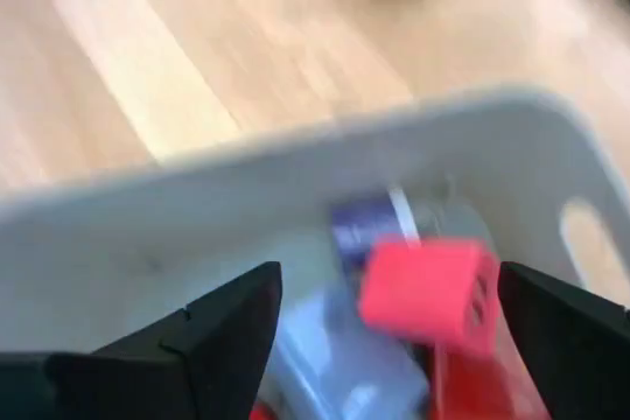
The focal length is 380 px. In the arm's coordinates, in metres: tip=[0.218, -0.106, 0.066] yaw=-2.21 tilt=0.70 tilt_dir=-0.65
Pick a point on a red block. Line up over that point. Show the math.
Red block: at (428, 293)
Spot straight below the gripper: (384, 285)
Gap right in the picture ~ 0.013 m
Gap up in the picture ~ -0.003 m
Picture right, in the arm's axes = (cos(yaw), sin(yaw)) = (cos(-2.21), sin(-2.21)) = (-0.597, -0.803)
Picture up, in the arm's axes = (-sin(yaw), cos(yaw)) = (0.803, -0.597)
Move = gap right * picture right + gap up * picture up = 0.013 * (-0.597, -0.803) + (-0.003) * (0.803, -0.597) = (-0.010, -0.009) m
New position = tip + move = (0.218, -0.106) + (-0.010, -0.009) = (0.208, -0.115) m
Length of the move = sqrt((-0.010)**2 + (-0.009)**2) = 0.013 m
Already lined up (within 0.02 m)? 0.013 < 0.02, so yes
